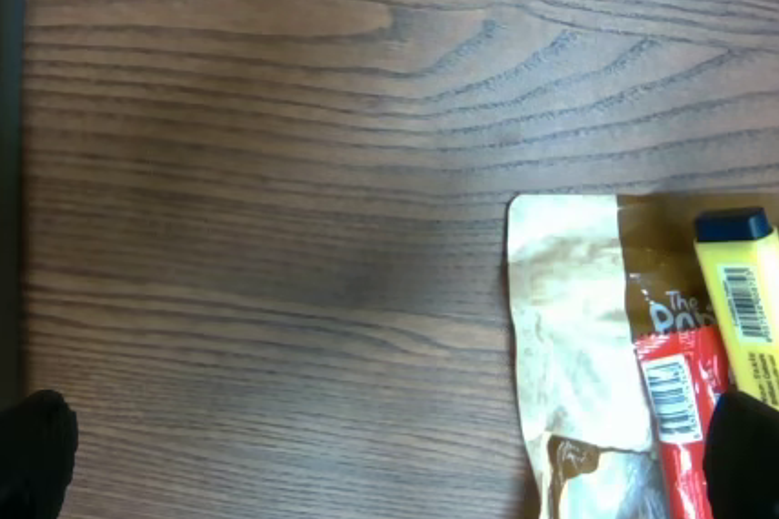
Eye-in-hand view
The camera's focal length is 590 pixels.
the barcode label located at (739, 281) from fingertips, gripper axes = 127 mm to the right, 39 mm down, 104 mm forward.
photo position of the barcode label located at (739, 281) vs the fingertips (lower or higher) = Higher.
